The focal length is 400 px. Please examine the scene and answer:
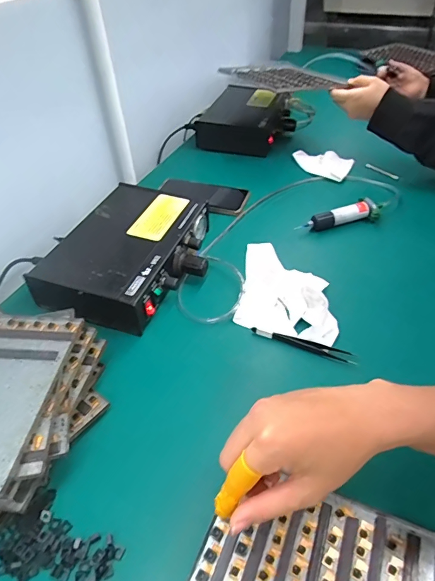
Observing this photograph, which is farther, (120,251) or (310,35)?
(310,35)

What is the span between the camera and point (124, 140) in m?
0.782

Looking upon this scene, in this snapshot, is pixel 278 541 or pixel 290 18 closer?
pixel 278 541

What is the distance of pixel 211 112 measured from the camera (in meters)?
1.012

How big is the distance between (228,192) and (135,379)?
402mm

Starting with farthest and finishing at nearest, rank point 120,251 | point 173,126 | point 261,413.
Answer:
point 173,126
point 120,251
point 261,413

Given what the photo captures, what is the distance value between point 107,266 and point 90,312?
60 millimetres

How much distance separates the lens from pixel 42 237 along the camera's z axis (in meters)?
0.716

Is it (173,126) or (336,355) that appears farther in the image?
(173,126)

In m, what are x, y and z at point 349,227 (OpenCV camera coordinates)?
(0.215, -0.102, 0.649)

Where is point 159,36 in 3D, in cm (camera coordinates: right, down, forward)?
(-12.4, -54.5, 87.0)

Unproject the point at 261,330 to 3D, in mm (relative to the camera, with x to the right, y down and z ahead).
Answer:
(53, 49, 493)

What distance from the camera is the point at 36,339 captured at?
425 mm

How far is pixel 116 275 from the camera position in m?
0.503

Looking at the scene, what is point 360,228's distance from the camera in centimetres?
64.9

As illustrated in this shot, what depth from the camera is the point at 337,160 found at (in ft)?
2.707

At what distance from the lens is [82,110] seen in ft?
2.362

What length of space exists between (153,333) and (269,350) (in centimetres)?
14.6

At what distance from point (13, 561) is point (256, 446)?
0.772 ft

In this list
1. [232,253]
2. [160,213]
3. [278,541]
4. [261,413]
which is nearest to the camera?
[261,413]

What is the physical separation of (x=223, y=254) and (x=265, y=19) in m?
0.966

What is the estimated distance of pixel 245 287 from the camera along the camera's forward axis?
539 mm

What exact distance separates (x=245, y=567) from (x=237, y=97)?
95.2 cm
